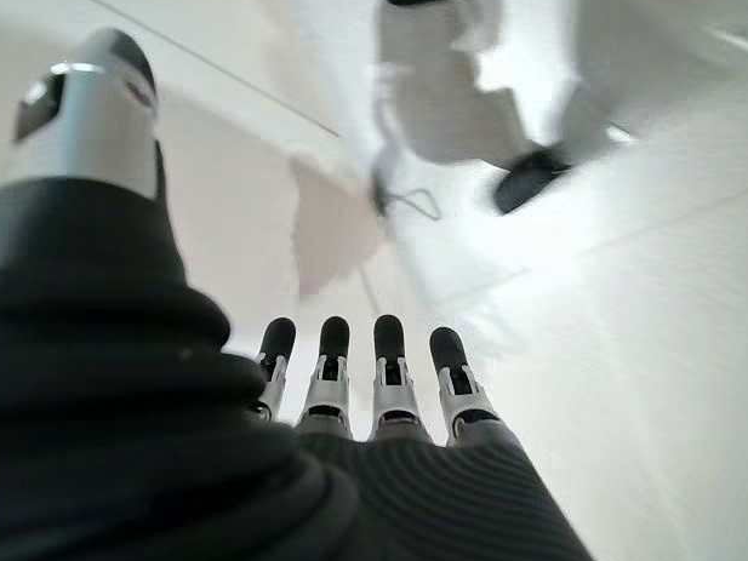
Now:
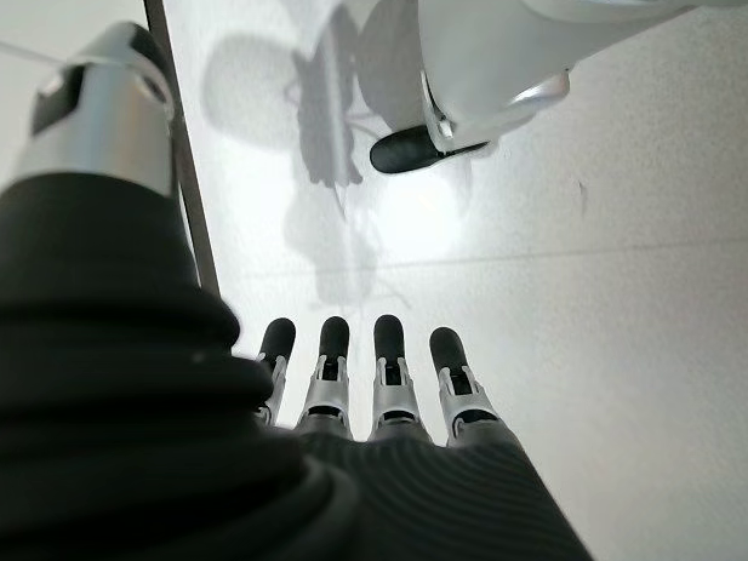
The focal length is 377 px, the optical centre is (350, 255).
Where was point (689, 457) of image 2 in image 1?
out of view
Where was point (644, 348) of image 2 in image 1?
out of view
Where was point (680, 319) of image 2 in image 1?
out of view
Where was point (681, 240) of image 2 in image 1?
out of view
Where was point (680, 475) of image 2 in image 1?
out of view
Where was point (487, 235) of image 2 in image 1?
[734, 169]
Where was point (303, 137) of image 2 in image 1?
[470, 139]
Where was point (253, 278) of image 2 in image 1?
[455, 302]
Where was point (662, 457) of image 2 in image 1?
out of view
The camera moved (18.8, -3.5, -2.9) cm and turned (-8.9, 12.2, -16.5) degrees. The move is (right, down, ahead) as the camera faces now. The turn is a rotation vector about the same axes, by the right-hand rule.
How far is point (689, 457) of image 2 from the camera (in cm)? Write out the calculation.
Match in image 1: out of view, so can't triangulate
Depth by eye ≈ 70.3 cm
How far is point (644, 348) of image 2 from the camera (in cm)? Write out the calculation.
Match in image 1: out of view, so can't triangulate
Depth by eye ≈ 66.6 cm
